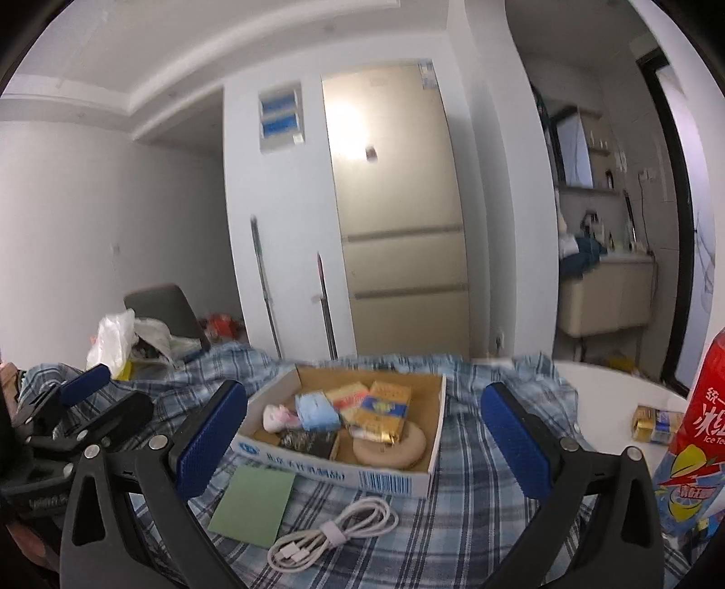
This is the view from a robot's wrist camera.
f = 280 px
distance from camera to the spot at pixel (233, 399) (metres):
0.1
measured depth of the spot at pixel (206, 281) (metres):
3.1
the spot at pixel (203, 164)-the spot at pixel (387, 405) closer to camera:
spot at pixel (387, 405)
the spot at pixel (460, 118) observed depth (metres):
1.4
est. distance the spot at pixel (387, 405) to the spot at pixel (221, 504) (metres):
0.2
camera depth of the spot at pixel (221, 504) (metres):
0.2
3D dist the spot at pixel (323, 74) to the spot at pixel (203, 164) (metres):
2.4
